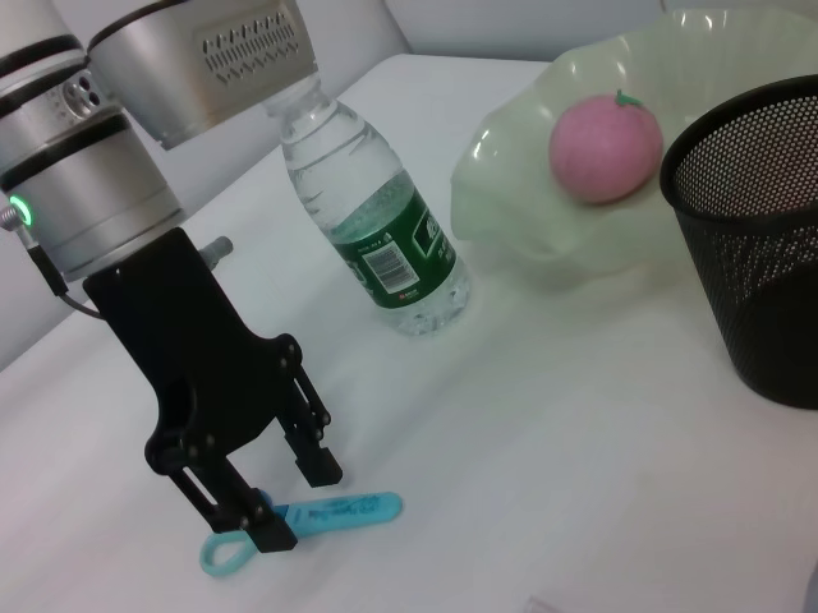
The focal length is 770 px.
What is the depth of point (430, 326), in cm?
47.0
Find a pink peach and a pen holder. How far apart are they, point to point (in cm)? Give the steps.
Pink peach: at (607, 148), depth: about 44.1 cm
Pen holder: at (754, 242), depth: about 26.3 cm
Gap in the image plane: about 6.9 cm
Depth gap = 44.1 - 26.3 = 17.8 cm
Total distance = sqrt(gap in the image plane^2 + depth gap^2) = sqrt(6.9^2 + 17.8^2) = 19.1 cm
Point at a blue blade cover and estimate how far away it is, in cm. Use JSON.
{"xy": [336, 515], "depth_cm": 39.1}
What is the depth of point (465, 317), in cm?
46.9
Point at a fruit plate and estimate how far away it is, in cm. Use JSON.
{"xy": [510, 217], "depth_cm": 47.7}
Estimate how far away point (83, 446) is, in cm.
58.8
